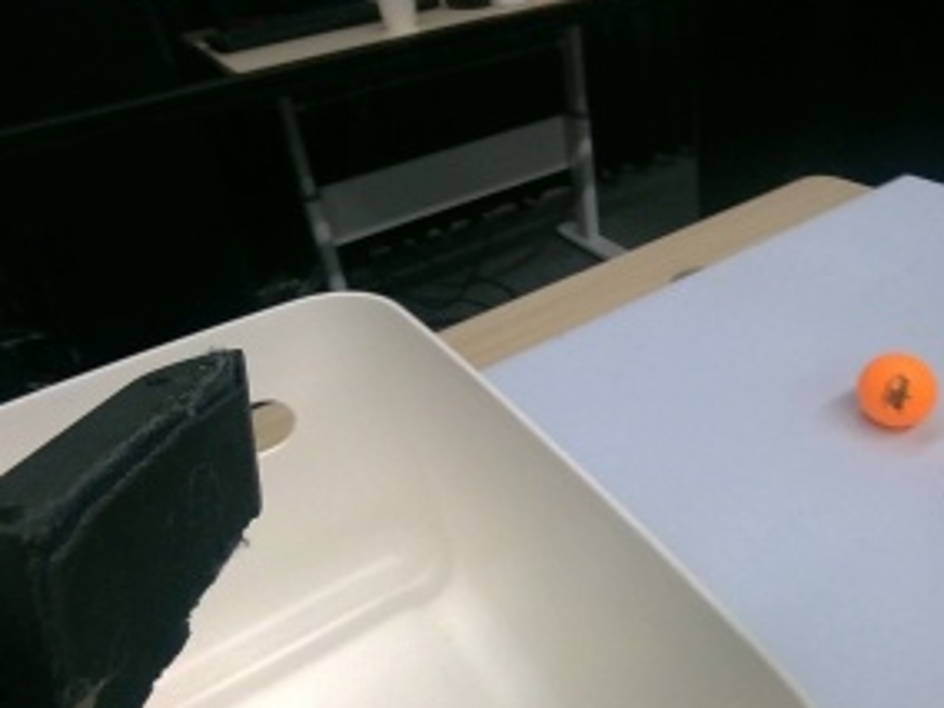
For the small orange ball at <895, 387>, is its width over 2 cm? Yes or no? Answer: yes
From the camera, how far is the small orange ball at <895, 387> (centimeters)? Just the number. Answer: 38.1
